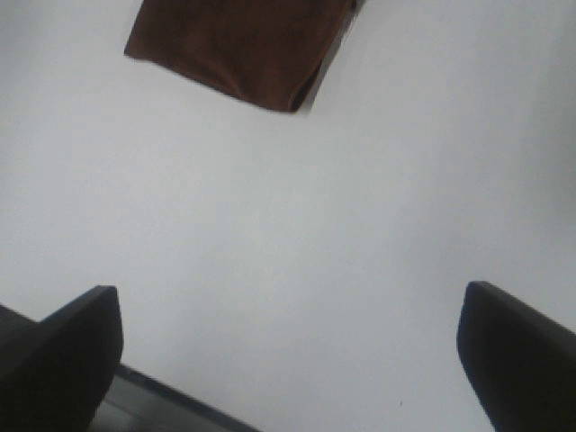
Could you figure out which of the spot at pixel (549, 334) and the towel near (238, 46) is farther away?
The towel near (238, 46).

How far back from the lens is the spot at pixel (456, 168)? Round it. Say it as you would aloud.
Thirty-four centimetres.

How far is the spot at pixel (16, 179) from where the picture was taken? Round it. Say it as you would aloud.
Forty-three centimetres.

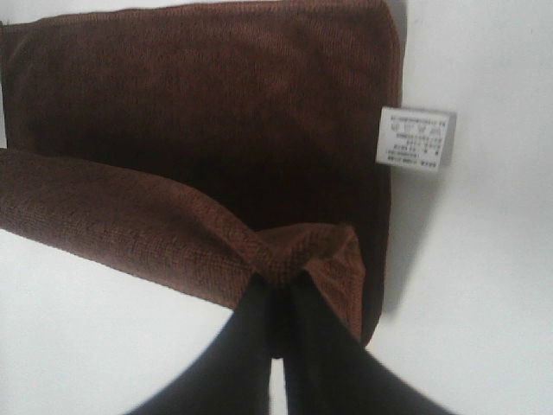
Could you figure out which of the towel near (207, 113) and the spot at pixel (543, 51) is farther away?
The towel near (207, 113).

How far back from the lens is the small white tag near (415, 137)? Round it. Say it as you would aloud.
Twenty centimetres.

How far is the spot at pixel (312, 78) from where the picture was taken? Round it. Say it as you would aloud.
Twenty-two centimetres.

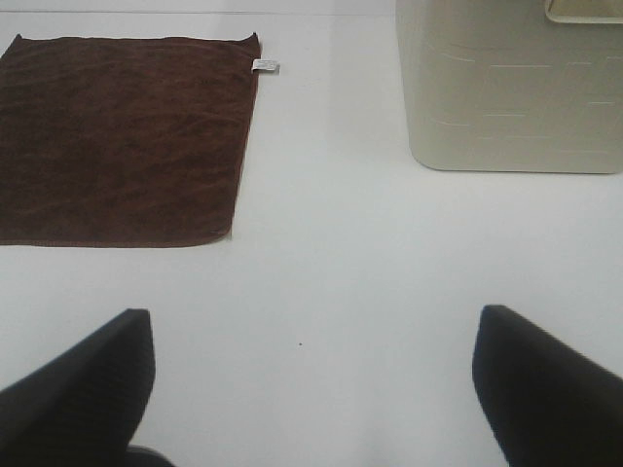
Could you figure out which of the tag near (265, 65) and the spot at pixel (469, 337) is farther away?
The tag near (265, 65).

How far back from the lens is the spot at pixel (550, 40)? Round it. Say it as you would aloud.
Thirty-six centimetres.

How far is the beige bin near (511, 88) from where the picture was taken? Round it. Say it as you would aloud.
Forty centimetres.

